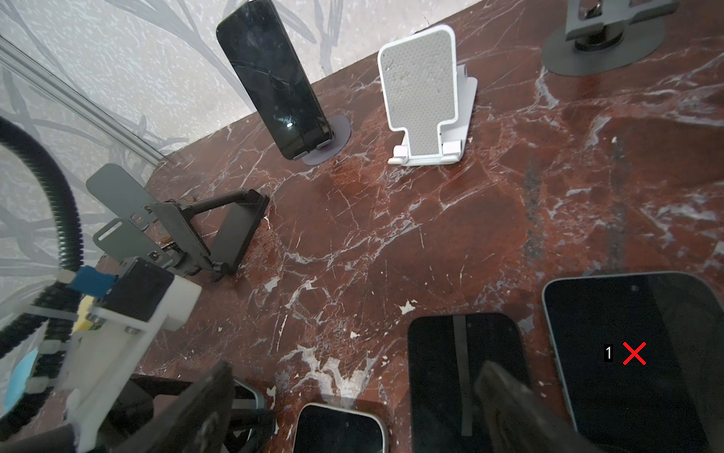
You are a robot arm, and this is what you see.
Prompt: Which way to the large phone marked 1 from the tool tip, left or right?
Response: right

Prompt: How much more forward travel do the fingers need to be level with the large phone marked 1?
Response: about 2.6 cm

